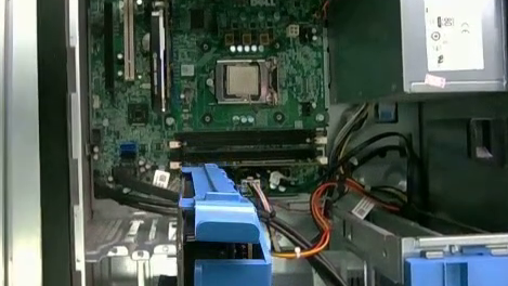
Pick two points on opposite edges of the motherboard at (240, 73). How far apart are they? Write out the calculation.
Real size ≈ 24.4 cm
Endpoints: (90, 73), (325, 73)
Size in pixels = 325 - 90 = 235 px
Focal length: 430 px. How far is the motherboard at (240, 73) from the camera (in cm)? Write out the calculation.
Distance from the camera = focal length * real size / size in pixels = 430 * 24.4 / 235 = 44.6 cm
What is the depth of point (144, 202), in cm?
37.4
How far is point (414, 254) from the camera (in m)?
0.306
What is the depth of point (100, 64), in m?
0.439
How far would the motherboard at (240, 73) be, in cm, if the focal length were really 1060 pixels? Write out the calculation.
Distance from the camera = focal length * real size / size in pixels = 1060 * 24.4 / 235 = 110.1 cm
